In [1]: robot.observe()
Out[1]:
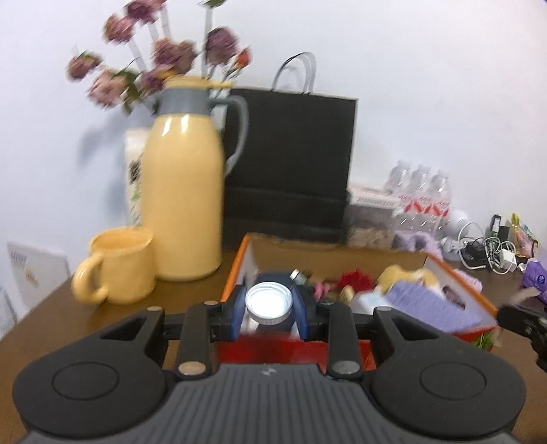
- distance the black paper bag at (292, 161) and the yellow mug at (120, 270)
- 35.3 cm
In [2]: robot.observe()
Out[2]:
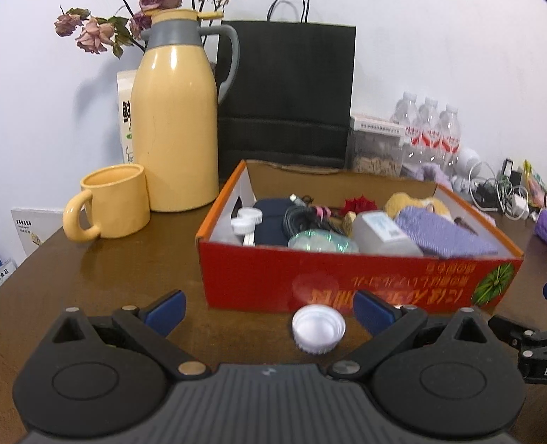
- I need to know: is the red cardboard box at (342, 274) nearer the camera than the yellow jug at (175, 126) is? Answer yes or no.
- yes
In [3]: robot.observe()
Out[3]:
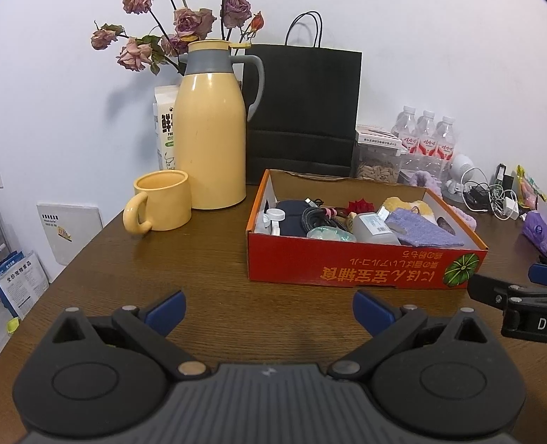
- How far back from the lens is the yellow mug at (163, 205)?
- 38.5 cm
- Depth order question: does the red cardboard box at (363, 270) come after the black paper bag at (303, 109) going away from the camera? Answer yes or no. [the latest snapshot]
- no
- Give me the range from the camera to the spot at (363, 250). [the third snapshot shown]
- 27.7 cm
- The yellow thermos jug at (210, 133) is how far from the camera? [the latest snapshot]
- 41.5 cm
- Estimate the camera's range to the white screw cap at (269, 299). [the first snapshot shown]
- 13.6 cm
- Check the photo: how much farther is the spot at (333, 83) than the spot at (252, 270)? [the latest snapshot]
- 18.2 cm
